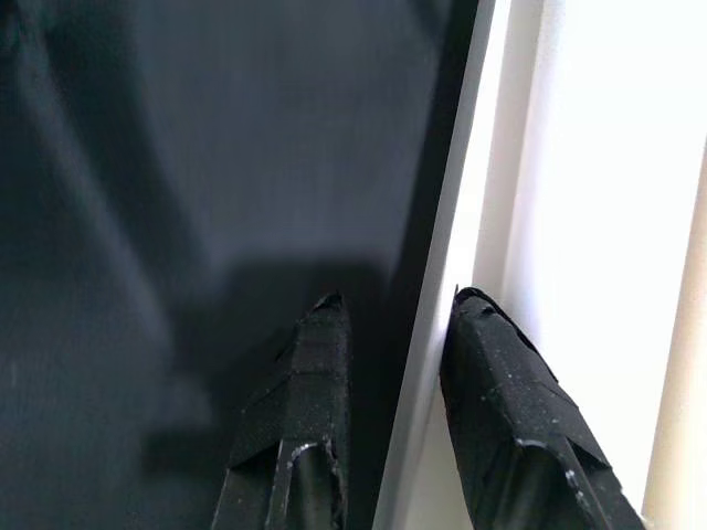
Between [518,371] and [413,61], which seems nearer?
[518,371]

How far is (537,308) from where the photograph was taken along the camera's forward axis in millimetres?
101

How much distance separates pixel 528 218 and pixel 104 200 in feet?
0.368

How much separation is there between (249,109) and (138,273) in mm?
55

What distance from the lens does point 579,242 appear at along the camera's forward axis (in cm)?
10.2

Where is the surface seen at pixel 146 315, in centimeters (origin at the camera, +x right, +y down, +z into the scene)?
(-5.6, 1.4, 12.0)

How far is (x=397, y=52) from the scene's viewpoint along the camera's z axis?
12.9cm

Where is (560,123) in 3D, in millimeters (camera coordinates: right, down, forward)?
(50, -34, 109)

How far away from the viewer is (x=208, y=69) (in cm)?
12.8

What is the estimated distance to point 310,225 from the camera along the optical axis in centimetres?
12.4

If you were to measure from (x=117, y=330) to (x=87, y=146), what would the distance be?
0.053m

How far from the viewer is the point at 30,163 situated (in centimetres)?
12.6

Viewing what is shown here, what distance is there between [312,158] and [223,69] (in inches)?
1.44

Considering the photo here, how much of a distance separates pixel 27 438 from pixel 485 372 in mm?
119

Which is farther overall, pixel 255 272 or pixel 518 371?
pixel 255 272

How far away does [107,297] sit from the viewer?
4.75 inches

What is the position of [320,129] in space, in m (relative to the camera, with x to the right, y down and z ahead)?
(-0.010, -0.037, 0.127)

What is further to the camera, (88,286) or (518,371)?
(88,286)

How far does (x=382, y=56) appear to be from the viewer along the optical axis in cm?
12.9

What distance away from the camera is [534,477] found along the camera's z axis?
6.1cm

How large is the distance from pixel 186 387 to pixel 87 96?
87mm
